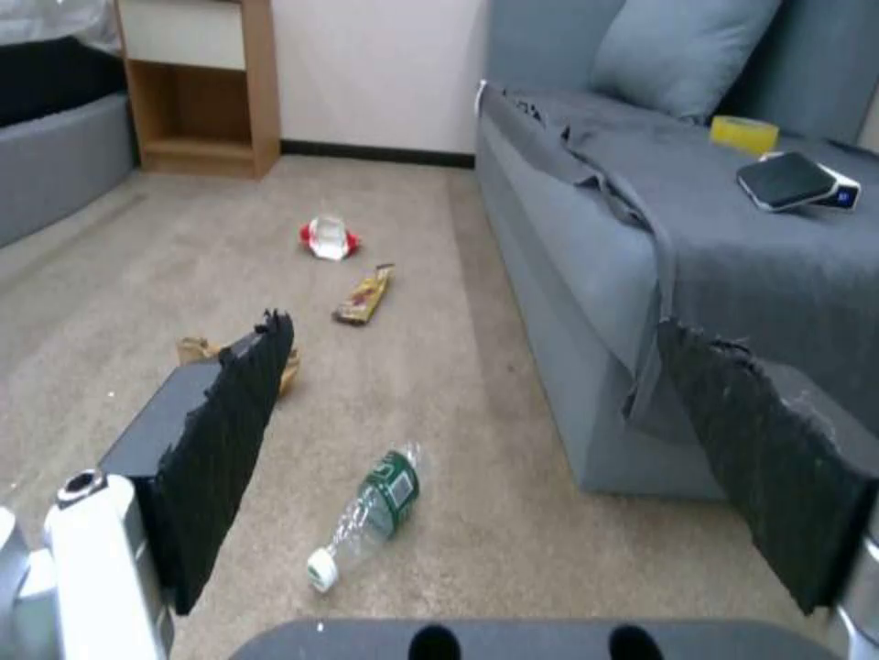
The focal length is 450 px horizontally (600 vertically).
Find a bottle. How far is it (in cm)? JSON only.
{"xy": [371, 513], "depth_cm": 53.6}
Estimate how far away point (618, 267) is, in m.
0.505
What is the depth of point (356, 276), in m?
1.094
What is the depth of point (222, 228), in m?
1.240
